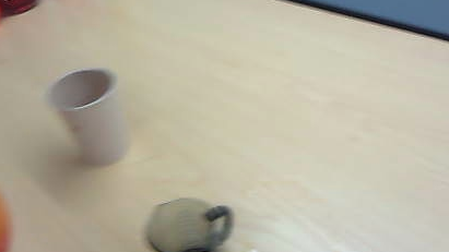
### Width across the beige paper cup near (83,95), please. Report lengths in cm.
5.8 centimeters.

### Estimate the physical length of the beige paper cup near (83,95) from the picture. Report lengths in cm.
10.6 centimeters.

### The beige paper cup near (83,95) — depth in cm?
56.1 centimeters.

